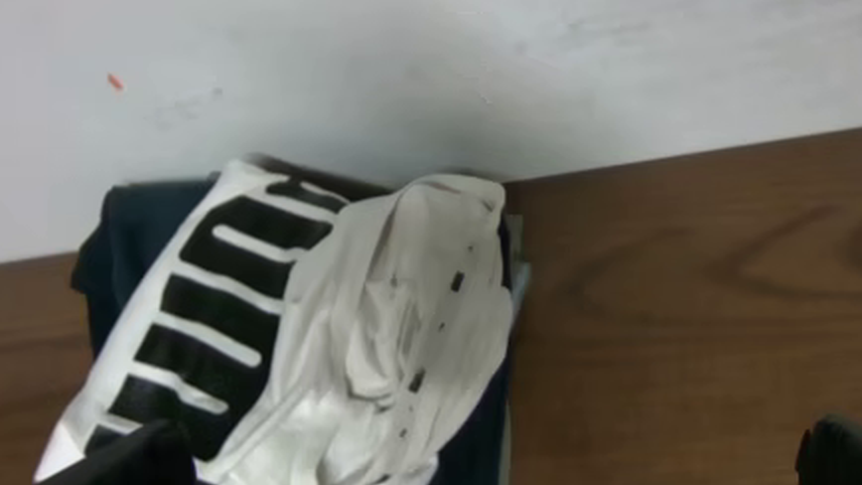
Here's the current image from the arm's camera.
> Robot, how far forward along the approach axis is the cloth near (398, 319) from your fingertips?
About 8.3 inches
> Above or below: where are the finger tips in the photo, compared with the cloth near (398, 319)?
Below
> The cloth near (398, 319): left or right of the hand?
Left
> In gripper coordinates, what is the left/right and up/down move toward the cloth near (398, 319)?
Left by 2.0 inches / down by 4.8 inches
